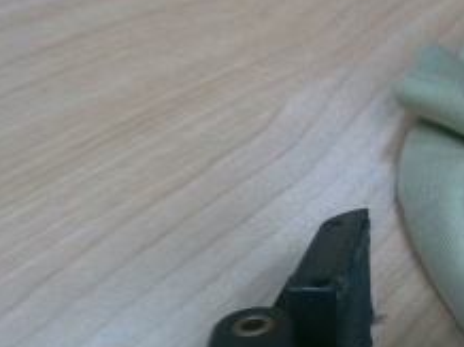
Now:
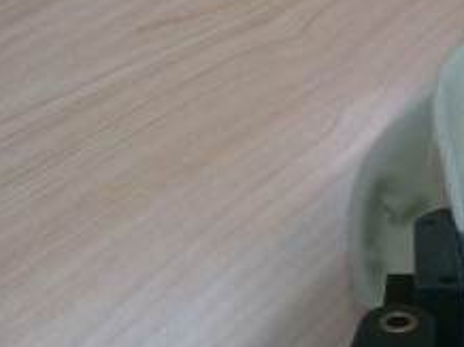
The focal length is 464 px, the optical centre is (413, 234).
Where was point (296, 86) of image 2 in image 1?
[219, 62]
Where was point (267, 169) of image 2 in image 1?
[166, 178]
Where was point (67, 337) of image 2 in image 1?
out of view
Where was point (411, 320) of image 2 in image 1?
on the gripper
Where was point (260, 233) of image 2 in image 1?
[150, 277]
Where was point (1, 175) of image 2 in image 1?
out of view
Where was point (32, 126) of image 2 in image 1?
out of view
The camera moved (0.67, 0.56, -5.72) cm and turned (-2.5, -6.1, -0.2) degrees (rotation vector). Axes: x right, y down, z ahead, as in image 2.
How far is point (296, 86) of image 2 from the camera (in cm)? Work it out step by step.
Match in image 1: (219, 62)
Lens distortion: small
With the camera's turn undone = (219, 62) rotated by (2.5, 6.1, 0.2) degrees = (273, 45)
Disparity in y = 45 - 86 = -41 px
Pixels from centre = 45 - 234 = -189 px
Depth = (focal length * move down - pixels from centre * move ahead) / disparity = (464 * 0.56 - (-189) * (-5.72)) / (-41) = (259.84 - 1081.08) / (-41) = -821.24 / (-41) = 20.0 cm
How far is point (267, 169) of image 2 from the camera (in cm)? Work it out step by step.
Match in image 1: (166, 178)
Lens distortion: small
With the camera's turn undone = (166, 178) rotated by (2.5, 6.1, 0.2) degrees = (225, 160)
Disparity in x = 225 - 267 = -42 px
Pixels from centre = 225 - 413 = -188 px
Depth = (focal length * move right - pixels from centre * move ahead) / disparity = (464 * 0.67 - (-188) * (-5.72)) / (-42) = (310.88 - 1075.36) / (-42) = -764.48 / (-42) = 18.2 cm
